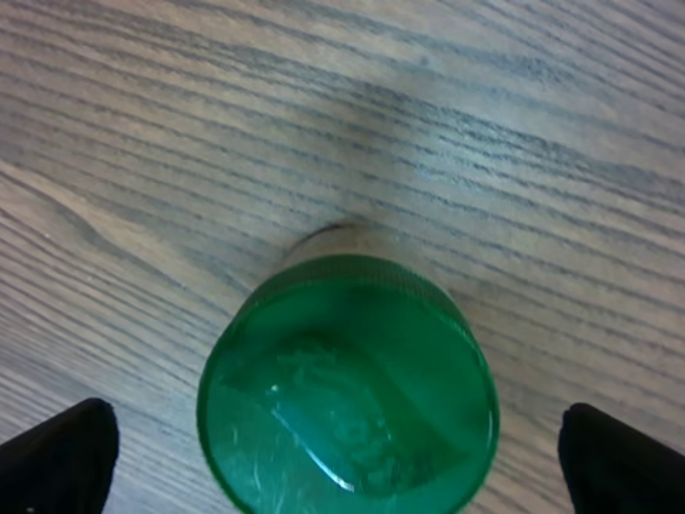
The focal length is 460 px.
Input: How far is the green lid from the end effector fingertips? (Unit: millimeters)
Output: 4
